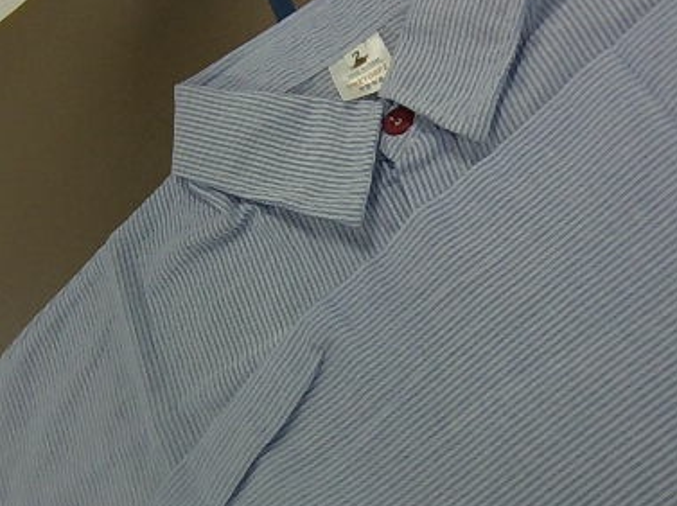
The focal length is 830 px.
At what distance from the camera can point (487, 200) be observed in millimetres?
300

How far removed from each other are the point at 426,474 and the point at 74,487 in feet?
0.54

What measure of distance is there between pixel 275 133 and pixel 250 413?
117 millimetres

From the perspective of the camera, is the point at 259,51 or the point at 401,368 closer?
the point at 401,368

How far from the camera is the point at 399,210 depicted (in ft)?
1.05

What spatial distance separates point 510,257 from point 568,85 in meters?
0.07

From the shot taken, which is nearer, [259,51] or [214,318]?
[214,318]

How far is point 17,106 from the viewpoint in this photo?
45.2cm

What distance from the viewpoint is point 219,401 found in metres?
0.33

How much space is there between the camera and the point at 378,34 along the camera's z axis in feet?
1.14

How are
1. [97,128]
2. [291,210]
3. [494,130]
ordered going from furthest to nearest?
[97,128] > [291,210] > [494,130]

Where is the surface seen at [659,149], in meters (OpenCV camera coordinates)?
(0.107, -0.034, 0.274)

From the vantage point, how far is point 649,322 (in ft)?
0.85

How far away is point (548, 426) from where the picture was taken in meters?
0.27

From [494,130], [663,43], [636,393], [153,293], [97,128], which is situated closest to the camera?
[636,393]

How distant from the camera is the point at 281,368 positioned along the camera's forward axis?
0.32 m

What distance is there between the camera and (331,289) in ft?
1.06

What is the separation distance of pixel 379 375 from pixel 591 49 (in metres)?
0.14

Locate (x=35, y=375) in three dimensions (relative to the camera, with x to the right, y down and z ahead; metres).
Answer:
(-0.140, 0.057, 0.388)

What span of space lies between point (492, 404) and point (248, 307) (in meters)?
0.11

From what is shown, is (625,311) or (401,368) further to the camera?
(401,368)

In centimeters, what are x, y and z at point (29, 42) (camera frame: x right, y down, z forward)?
(-16.7, -11.4, 46.2)

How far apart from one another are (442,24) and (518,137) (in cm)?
5.8
